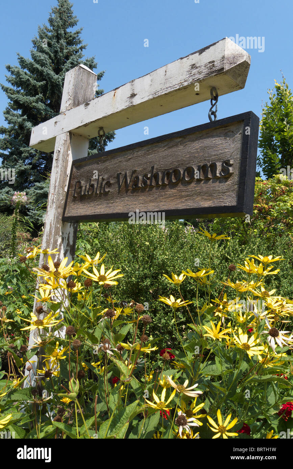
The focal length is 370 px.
the horizontal wooden crossbeam at (153, 93) ↔ the metal chain at (215, 99) distance - 0.24 m
the metal chain at (215, 99) end-to-end length - 0.12 m
depth to the dark wooden sign frame at (192, 212) - 1.18 m
